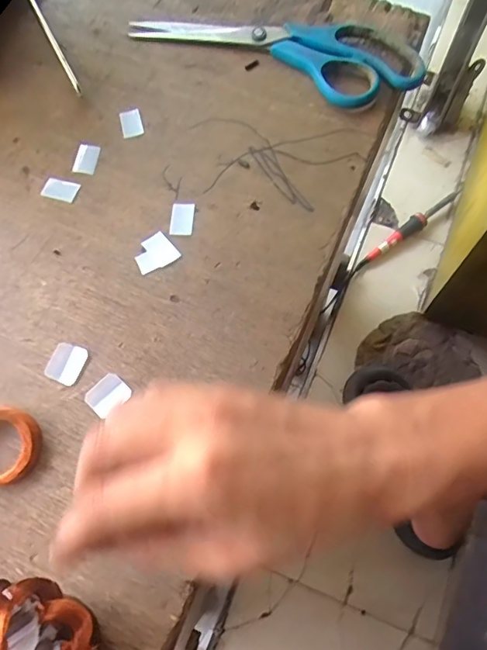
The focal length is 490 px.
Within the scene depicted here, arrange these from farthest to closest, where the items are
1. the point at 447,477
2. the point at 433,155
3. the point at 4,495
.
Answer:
1. the point at 433,155
2. the point at 4,495
3. the point at 447,477

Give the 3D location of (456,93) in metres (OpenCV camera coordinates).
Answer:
(0.407, -0.443, 0.936)

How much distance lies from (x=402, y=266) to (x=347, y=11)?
0.508 meters

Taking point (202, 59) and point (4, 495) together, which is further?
point (202, 59)

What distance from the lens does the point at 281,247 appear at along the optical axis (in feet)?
1.089

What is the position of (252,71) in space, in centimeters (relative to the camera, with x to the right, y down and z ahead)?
(0.7, -20.1, 38.9)

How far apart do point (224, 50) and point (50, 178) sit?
0.176 metres

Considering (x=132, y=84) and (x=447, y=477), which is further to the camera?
(x=132, y=84)

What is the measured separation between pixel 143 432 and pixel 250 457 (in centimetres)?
4.4

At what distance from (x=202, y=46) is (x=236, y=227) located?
173 mm

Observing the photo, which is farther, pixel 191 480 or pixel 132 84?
pixel 132 84

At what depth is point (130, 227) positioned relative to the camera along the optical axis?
0.340m

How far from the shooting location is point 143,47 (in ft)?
1.315

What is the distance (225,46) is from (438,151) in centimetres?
70.0

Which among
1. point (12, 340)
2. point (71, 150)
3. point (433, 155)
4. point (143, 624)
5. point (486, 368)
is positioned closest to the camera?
point (143, 624)

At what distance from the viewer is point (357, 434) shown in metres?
0.216

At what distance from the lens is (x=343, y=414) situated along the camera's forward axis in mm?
229

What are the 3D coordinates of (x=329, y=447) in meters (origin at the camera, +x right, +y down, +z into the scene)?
(0.037, 0.052, 0.208)

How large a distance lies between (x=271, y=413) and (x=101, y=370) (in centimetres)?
13.9

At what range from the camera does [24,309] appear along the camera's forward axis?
1.057 ft

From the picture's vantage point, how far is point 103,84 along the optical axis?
1.277 ft

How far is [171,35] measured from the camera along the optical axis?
15.67 inches

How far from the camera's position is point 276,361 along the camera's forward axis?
0.992 feet
